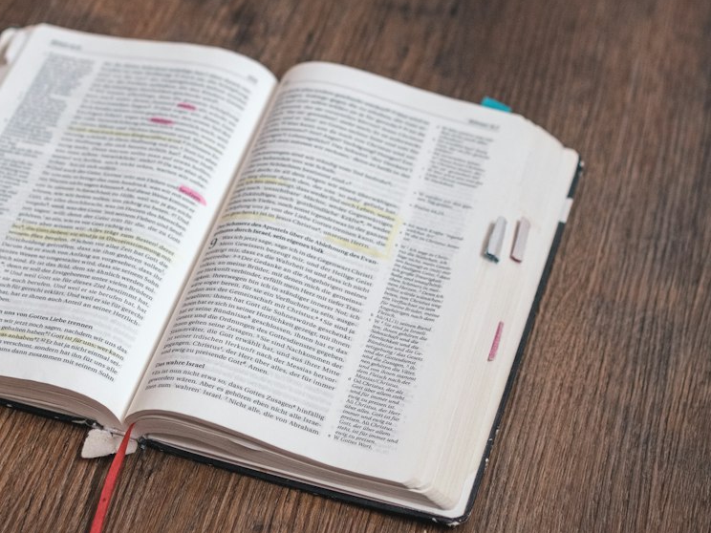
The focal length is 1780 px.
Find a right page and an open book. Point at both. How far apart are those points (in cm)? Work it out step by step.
Right page: pixel (355, 278), depth ≈ 69.6 cm
Open book: pixel (223, 261), depth ≈ 69.5 cm
Gap across the image ≈ 5.2 cm
Depth gap = 69.6 − 69.5 = 0.1 cm
Total distance = √(gap across the image² + depth gap²) = √(5.2² + 0.1²) = 5.2 cm
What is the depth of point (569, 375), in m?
0.70
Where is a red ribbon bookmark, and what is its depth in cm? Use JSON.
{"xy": [105, 501], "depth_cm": 65.4}
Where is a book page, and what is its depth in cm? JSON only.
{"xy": [73, 214], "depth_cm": 72.0}
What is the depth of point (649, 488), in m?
0.67
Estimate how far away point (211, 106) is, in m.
0.75
